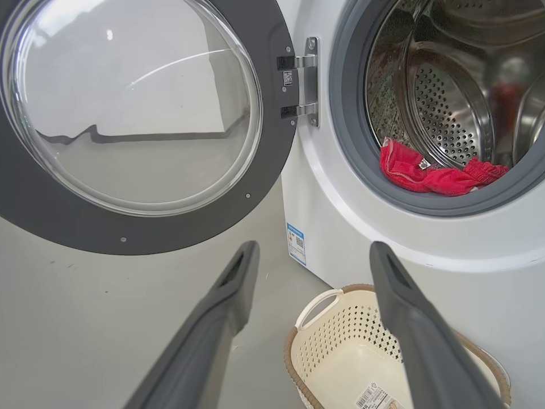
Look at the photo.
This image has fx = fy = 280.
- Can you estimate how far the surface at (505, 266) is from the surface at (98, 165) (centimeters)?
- ~54.4 centimetres
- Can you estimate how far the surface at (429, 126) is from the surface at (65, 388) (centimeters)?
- ~98.9 centimetres
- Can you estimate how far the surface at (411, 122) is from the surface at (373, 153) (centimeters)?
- ~32.5 centimetres
